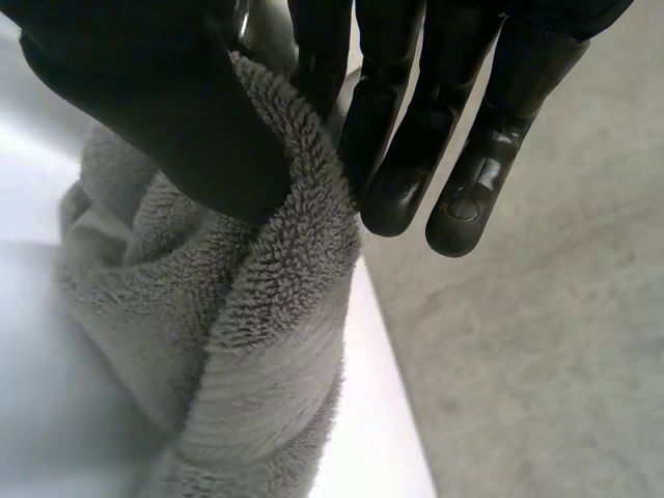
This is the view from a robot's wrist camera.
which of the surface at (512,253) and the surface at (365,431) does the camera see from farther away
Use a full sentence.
Ranking the surface at (512,253) and the surface at (365,431) by depth, the farther comes out as the surface at (512,253).
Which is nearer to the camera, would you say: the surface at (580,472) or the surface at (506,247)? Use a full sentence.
Checking the surface at (580,472) against the surface at (506,247), the one with less depth is the surface at (580,472).
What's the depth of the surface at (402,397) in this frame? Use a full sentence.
From the lens, the surface at (402,397) is about 742 millimetres away.
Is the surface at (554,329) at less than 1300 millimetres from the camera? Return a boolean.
true
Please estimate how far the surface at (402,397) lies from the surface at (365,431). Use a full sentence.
The straight-line distance between the surface at (402,397) and the surface at (365,431) is 174 millimetres.
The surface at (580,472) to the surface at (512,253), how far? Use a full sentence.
Measured in 3D, the distance from the surface at (580,472) to the surface at (512,253) is 347 millimetres.
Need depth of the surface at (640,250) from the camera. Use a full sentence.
The camera is separated from the surface at (640,250) by 614 millimetres.
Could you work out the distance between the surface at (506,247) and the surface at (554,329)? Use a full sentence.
Taking depth into account, the surface at (506,247) and the surface at (554,329) are 157 millimetres apart.
